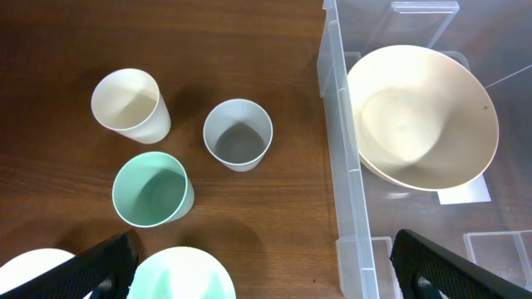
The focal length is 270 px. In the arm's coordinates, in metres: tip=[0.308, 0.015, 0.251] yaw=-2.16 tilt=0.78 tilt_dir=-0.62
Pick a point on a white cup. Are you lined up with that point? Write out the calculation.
White cup: at (238, 127)
Going straight down, the gripper lands at: (259, 242)
Gap right in the image ≈ -0.030 m
Gap up in the image ≈ 0.148 m
Image right, in the arm's axes = (cos(yaw), sin(yaw)) = (cos(-2.16), sin(-2.16)) = (-0.556, -0.831)
Image up, in the arm's axes = (-sin(yaw), cos(yaw)) = (0.831, -0.556)
Move = gap right × image right + gap up × image up = -0.030 × (-0.556, -0.831) + 0.148 × (0.831, -0.556) = (0.140, -0.057) m
Goal = tip + move = (0.308, 0.015) + (0.140, -0.057) = (0.448, -0.042) m
Distance to move = √(0.140² + (-0.057)²) = 0.151 m
Lined up (within 0.02 m)? 0.151 ≥ 0.02, so no
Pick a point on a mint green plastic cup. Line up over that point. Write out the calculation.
Mint green plastic cup: at (152, 186)
Going straight down, the gripper lands at: (259, 242)
Gap right in the image ≈ -0.137 m
Gap up in the image ≈ 0.067 m
Image right, in the arm's axes = (cos(yaw), sin(yaw)) = (cos(-2.16), sin(-2.16)) = (-0.556, -0.831)
Image up, in the arm's axes = (-sin(yaw), cos(yaw)) = (0.831, -0.556)
Move = gap right × image right + gap up × image up = -0.137 × (-0.556, -0.831) + 0.067 × (0.831, -0.556) = (0.132, 0.077) m
Goal = tip + move = (0.308, 0.015) + (0.132, 0.077) = (0.440, 0.092) m
Distance to move = √(0.132² + 0.077²) = 0.153 m
Already lined up (within 0.02 m)? 0.153 ≥ 0.02, so no
